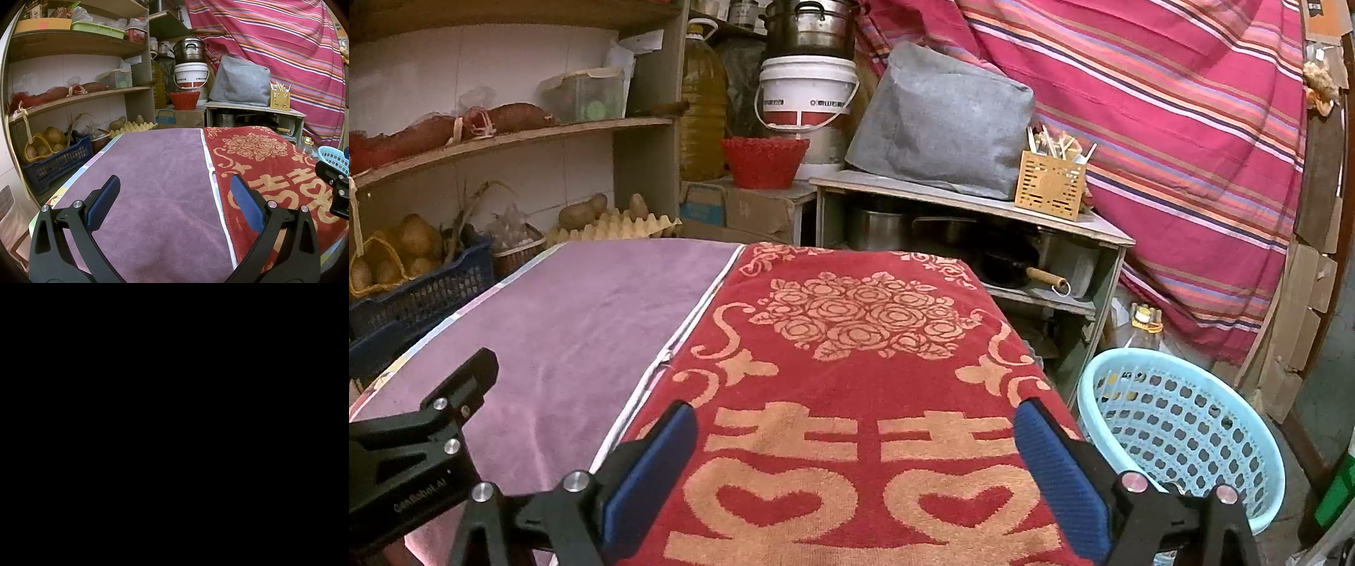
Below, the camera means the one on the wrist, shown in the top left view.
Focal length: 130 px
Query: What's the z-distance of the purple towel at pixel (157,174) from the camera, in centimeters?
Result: ~29.7 cm
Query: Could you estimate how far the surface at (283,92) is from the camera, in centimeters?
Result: ~64.3 cm
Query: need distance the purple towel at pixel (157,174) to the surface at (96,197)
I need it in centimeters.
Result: ~22.8 cm
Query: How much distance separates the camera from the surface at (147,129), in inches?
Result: ~32.8 in
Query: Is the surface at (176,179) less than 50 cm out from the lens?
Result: Yes
